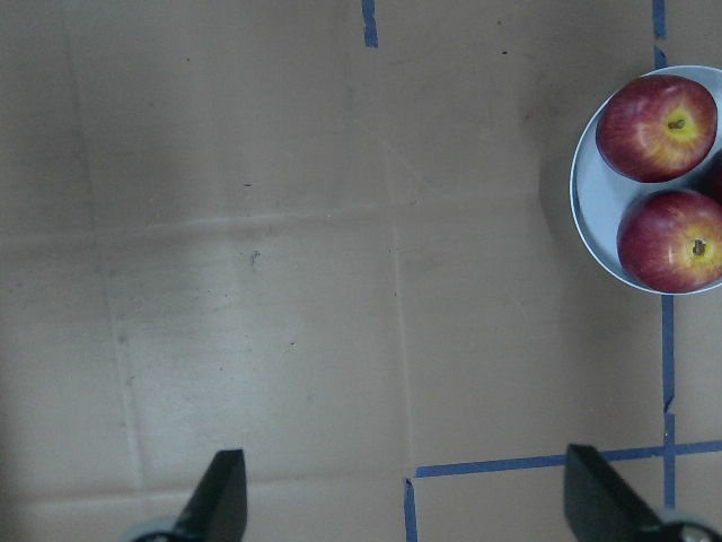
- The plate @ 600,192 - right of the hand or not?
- yes
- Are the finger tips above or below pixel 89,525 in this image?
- above
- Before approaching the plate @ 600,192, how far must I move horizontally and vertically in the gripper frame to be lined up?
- right 183 mm / up 95 mm
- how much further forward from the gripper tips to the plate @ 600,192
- 288 mm
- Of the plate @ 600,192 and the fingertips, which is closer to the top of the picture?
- the plate @ 600,192
